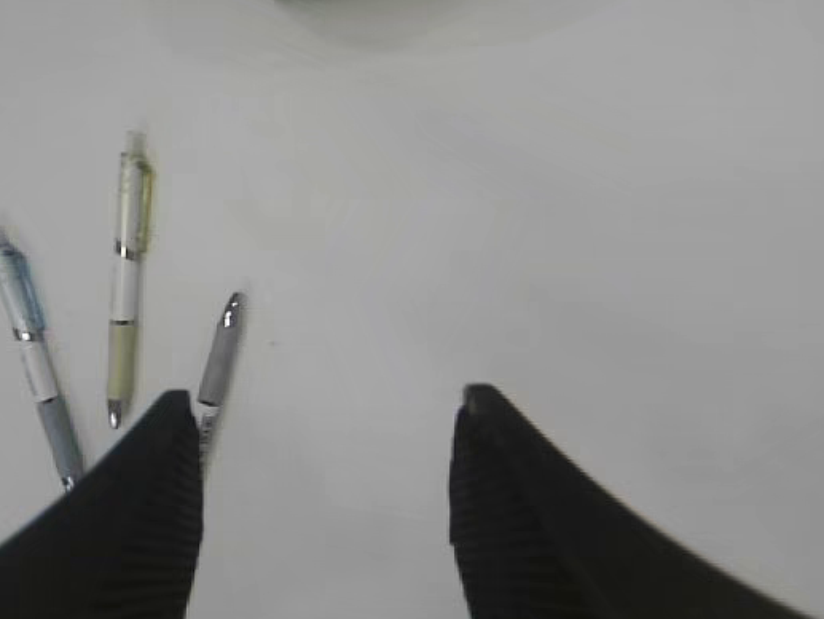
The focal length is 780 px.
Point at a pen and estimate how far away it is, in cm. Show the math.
Location: (136, 171)
Opposite edges: (119, 427), (139, 132)
Size in the image = √((139 - 119)² + (427 - 132)²) = 296 px
True size ≈ 14.8 cm
Distance from the camera = focal length · true size / size in the image = 780 · 14.8 / 296 = 39.0 cm
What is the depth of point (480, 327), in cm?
35.6
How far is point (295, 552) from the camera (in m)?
0.38
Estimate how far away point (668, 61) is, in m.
0.34
